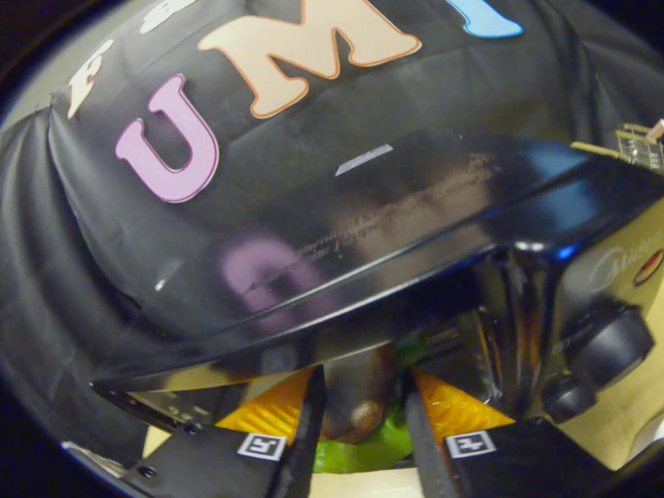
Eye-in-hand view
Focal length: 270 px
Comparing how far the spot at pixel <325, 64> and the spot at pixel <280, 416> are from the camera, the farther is the spot at pixel <325, 64>.
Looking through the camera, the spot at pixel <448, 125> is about 425mm away.
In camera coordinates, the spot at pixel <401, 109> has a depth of 419mm.
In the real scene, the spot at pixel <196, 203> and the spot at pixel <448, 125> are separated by 558mm, point to point.
